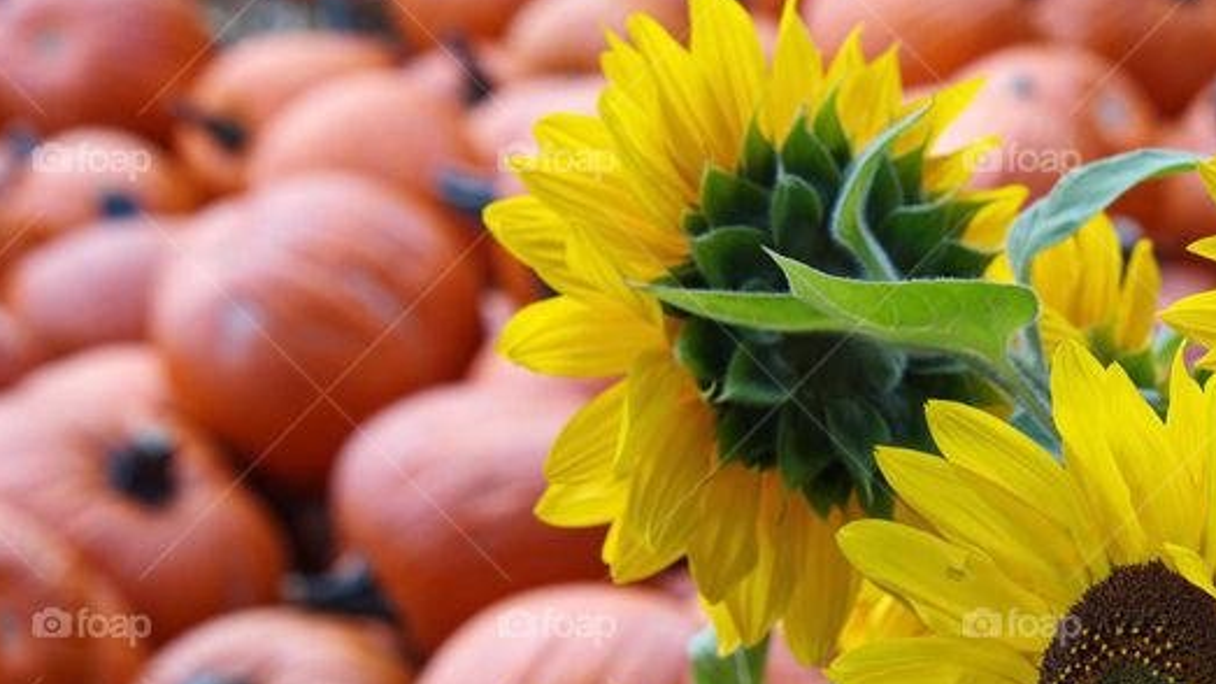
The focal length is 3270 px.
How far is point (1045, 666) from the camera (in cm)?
68.3
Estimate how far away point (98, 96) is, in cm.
243.0
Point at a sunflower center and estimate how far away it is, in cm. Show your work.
Pixel: (814, 371)
Endpoints: (810, 119), (824, 510)
Size in the image = sqrt((824 - 810)^2 + (510 - 119)^2) = 391 px
True size ≈ 8.9 cm
Depth = focal length * true size / size in the image = 3270 * 8.9 / 391 = 74.4 cm
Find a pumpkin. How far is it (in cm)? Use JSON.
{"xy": [117, 487], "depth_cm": 183.1}
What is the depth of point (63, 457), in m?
1.812
